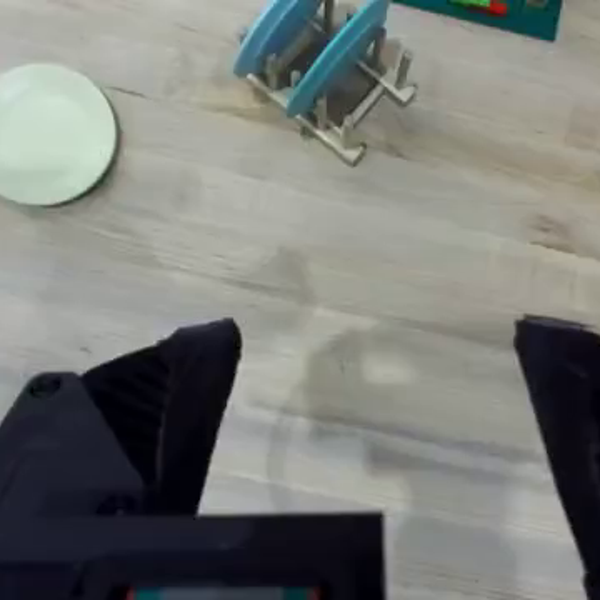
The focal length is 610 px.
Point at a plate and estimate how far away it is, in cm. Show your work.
Pixel: (44, 135)
Opposite edges: (21, 204), (67, 66)
Size in pixels = √((67 - 21)² + (204 - 66)²) = 145 px
Physical size ≈ 11.8 cm
Depth = focal length · physical size / size in pixels = 610 · 11.8 / 145 = 49.6 cm
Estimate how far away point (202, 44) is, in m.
0.506
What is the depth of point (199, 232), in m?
0.494
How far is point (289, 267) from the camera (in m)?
0.497
